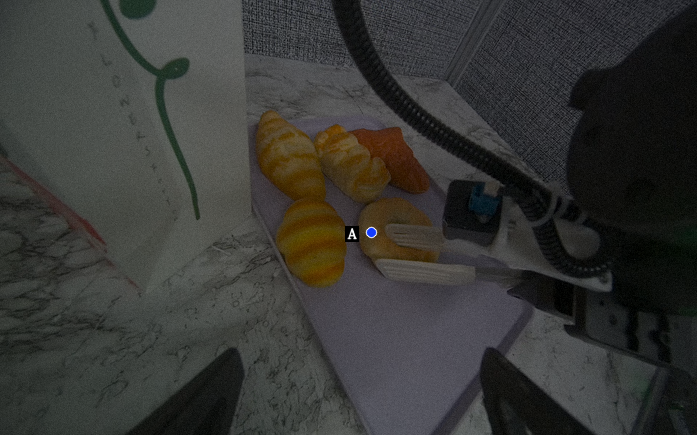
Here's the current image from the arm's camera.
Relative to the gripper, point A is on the right.
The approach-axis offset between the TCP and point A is 0.174 m.
